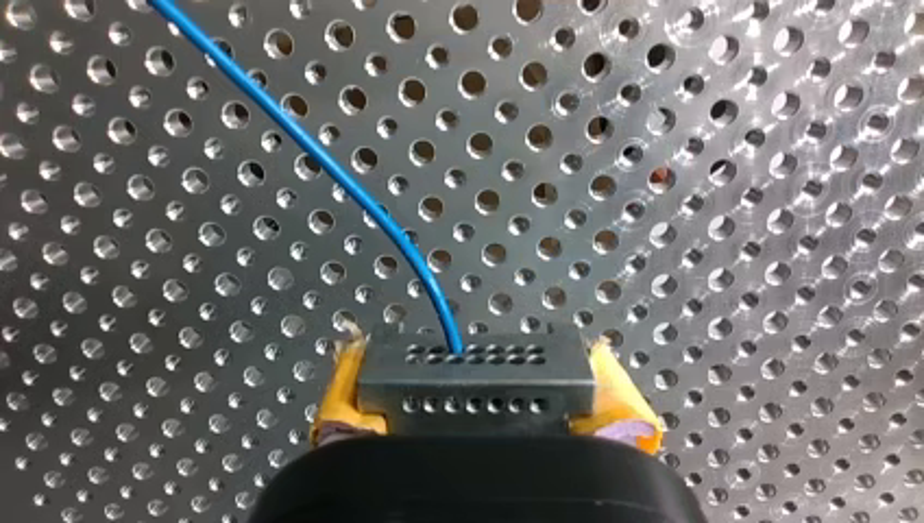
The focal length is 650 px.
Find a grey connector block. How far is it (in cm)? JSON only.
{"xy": [511, 386], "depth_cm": 11.1}
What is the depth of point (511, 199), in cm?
22.9
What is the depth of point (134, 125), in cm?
22.1
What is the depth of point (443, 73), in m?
0.212
